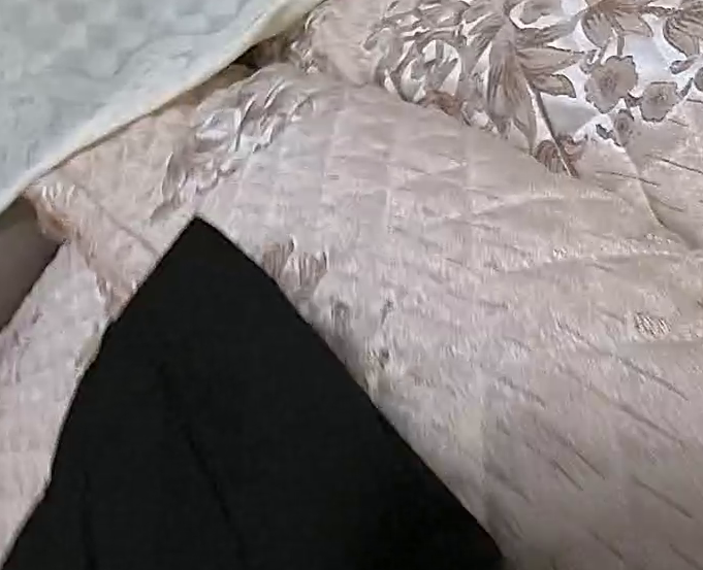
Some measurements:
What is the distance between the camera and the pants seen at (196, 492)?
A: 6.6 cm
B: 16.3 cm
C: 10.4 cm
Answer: B: 16.3 cm
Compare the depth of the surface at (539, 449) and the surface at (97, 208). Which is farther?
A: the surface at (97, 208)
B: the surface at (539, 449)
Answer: A: the surface at (97, 208)
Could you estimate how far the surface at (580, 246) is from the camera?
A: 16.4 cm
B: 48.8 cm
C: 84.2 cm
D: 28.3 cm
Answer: A: 16.4 cm
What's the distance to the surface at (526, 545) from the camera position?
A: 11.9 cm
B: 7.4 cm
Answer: A: 11.9 cm
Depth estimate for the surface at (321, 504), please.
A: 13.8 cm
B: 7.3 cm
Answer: A: 13.8 cm
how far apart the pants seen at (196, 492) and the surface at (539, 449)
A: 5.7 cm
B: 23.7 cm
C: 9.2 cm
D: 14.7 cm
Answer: C: 9.2 cm
